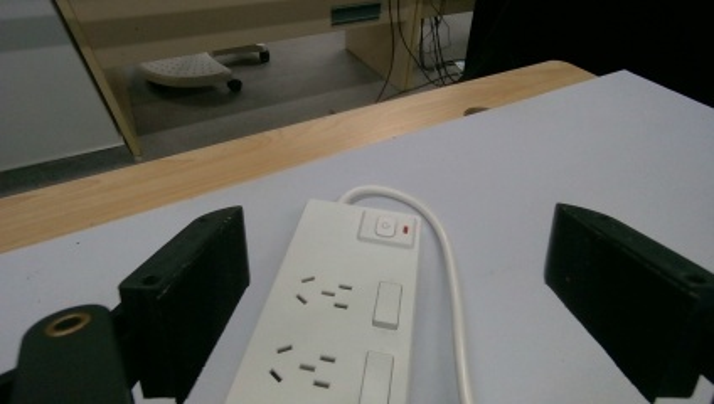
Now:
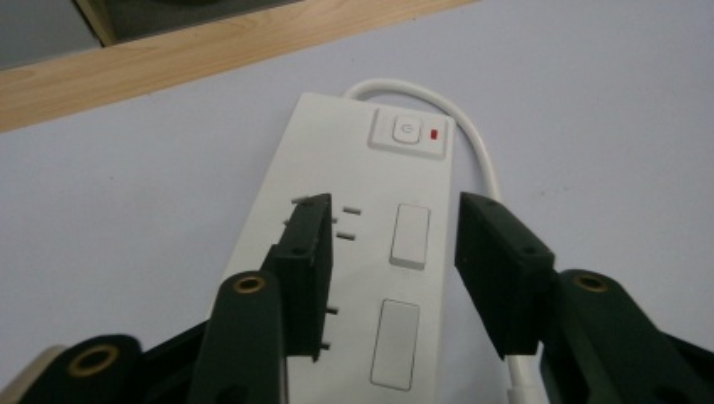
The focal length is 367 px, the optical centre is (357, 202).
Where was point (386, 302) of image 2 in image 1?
[370, 353]
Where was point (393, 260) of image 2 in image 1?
[375, 322]
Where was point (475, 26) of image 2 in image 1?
[441, 141]
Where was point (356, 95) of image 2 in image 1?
[348, 199]
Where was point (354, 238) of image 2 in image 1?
[347, 307]
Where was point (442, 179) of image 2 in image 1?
[411, 263]
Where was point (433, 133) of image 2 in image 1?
[405, 229]
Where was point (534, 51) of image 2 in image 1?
[486, 160]
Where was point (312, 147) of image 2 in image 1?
[316, 240]
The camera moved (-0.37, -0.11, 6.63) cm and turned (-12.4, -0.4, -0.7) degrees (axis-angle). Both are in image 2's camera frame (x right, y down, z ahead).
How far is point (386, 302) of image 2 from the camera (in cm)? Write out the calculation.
In image 1: (370, 353)
Lens distortion: small
Without the rotation = (370, 353) rotated by (12.4, 0.4, 0.7) degrees = (370, 267)
Parallax in y = 267 - 302 = -35 px
Pixels from centre = 267 - 202 = 65 px
Depth = (focal length * move down - pixels from centre * move ahead) / parallax = (367 * (-0.11) - 65 * 6.63) / (-35) = (-40.37 - 430.95) / (-35) = -471.32 / (-35) = 13.5 cm
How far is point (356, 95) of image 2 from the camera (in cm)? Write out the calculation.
In image 1: (348, 199)
Lens distortion: small
Without the rotation = (348, 199) rotated by (12.4, 0.4, 0.7) degrees = (351, 118)
Parallax in y = 118 - 95 = 23 px
Pixels from centre = 118 - 202 = -84 px
Depth = (focal length * move down - pixels from centre * move ahead) / parallax = (367 * (-0.11) - (-84) * 6.63) / 23 = (-40.37 - (-556.92)) / 23 = 516.55 / 23 = 22.5 cm
